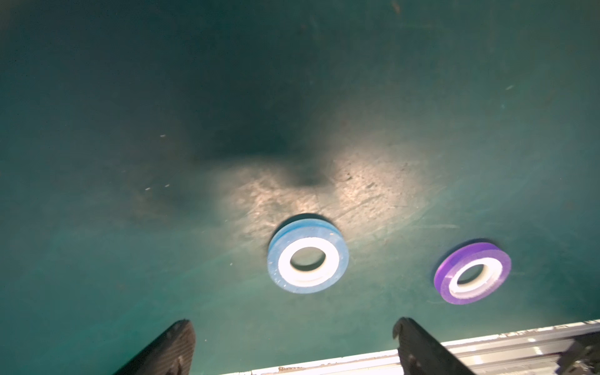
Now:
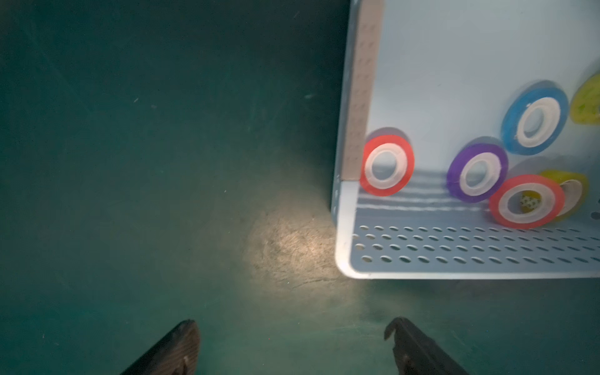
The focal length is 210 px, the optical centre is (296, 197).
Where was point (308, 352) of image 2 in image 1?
[276, 312]
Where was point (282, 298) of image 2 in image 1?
[182, 231]
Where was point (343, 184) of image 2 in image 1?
moved
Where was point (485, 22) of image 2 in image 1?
out of view
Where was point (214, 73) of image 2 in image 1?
out of view
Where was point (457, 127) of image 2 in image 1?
out of view
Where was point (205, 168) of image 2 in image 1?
out of view
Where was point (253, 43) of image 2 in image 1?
out of view
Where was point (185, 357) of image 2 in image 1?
on the gripper
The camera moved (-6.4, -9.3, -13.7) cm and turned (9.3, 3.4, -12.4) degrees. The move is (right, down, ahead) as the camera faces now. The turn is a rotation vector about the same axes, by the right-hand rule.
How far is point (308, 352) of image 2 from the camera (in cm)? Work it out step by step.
Match in image 1: (276, 312)
Lens distortion: small, but non-square pixels can throw off triangulation
Depth ~ 29.2 cm
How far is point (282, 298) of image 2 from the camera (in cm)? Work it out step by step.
Match in image 1: (182, 231)
Lens distortion: small, but non-square pixels can throw off triangulation
Depth ~ 25.7 cm
